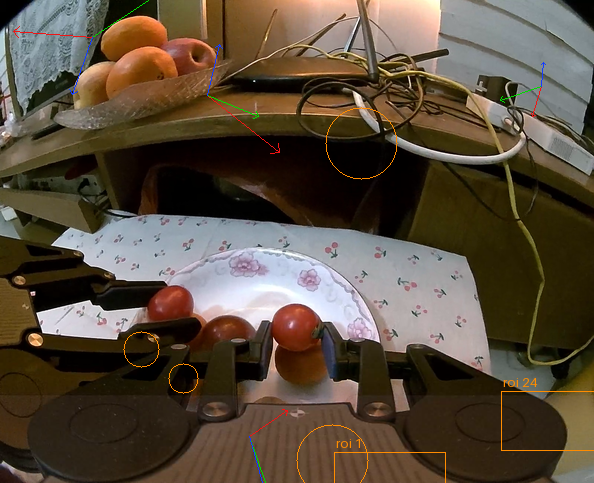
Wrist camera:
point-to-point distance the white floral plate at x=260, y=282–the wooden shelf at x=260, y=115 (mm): 144
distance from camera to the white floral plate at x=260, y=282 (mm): 227
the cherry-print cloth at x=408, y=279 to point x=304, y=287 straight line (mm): 99
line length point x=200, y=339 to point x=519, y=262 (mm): 320
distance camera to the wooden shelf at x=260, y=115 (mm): 212
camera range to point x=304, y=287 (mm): 217
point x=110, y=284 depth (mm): 132
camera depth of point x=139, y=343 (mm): 106
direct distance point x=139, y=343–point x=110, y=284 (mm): 51
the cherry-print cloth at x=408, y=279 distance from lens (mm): 239
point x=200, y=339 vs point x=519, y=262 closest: point x=200, y=339
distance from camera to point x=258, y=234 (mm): 289
